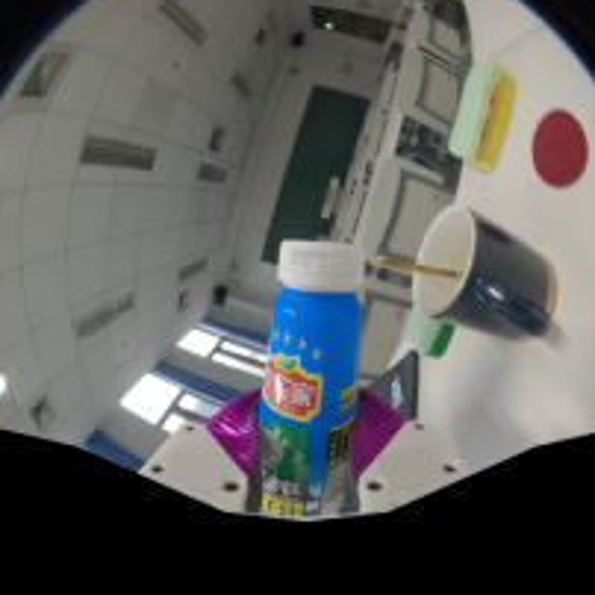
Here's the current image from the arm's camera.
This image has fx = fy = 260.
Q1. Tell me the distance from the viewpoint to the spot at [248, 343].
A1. Roughly 581.1cm

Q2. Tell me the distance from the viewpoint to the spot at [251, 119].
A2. Roughly 496.9cm

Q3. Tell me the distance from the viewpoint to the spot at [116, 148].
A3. Roughly 184.5cm

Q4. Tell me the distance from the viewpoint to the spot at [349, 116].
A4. Roughly 541.1cm

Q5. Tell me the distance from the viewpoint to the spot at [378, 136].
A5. Roughly 190.5cm

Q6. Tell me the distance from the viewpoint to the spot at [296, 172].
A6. Roughly 590.7cm

